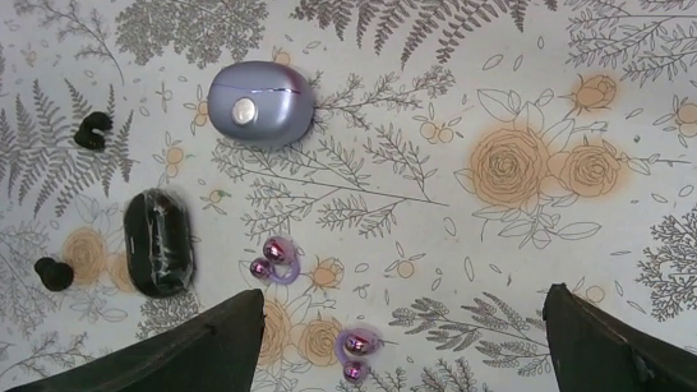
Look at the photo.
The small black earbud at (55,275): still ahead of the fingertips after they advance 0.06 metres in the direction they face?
Yes.
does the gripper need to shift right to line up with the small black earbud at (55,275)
No.
